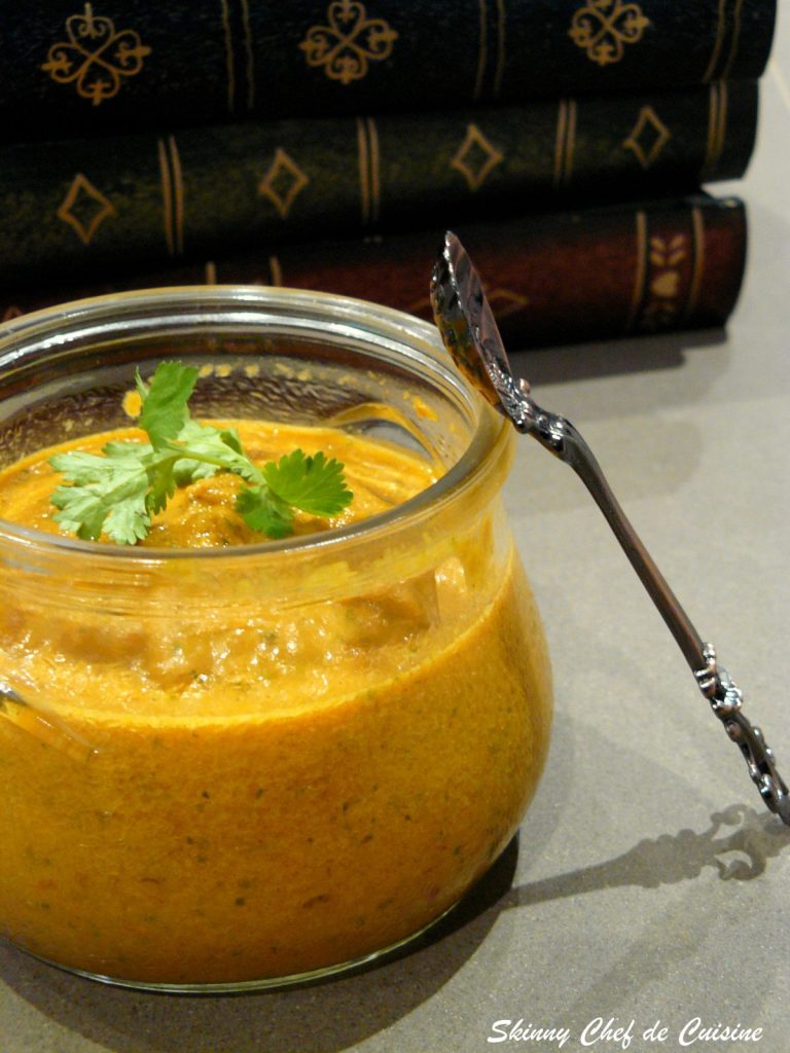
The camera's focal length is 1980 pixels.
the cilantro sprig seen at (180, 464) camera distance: 28.5 cm
